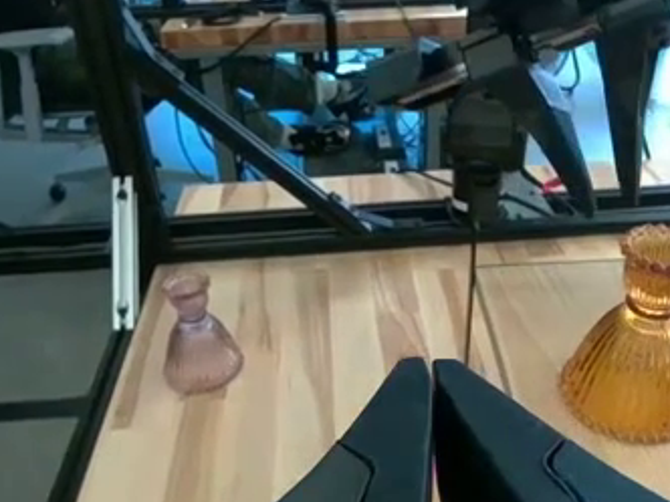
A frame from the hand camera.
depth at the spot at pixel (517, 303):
15.6in
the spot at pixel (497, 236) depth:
28.7in
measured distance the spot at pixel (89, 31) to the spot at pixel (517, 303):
17.4in
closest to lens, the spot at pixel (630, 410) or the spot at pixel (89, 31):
The spot at pixel (630, 410)
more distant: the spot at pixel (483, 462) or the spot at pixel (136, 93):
The spot at pixel (136, 93)
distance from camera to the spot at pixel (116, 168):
26.2in
